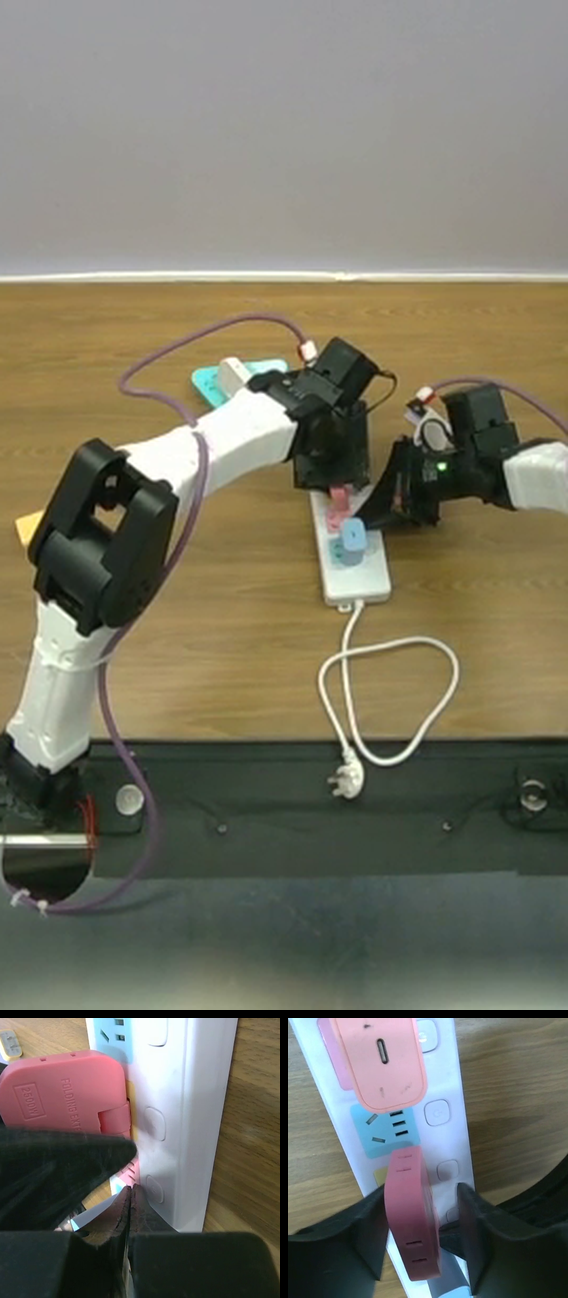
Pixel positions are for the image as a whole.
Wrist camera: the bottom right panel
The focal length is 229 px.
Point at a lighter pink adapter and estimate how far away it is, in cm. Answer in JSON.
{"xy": [382, 1062], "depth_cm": 7.9}
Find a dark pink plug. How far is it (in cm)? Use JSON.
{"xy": [412, 1219], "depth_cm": 9.6}
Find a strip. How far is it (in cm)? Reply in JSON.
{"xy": [447, 1088], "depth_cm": 13.3}
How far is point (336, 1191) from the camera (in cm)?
17.6
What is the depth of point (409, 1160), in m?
0.117
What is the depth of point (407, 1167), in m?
0.111
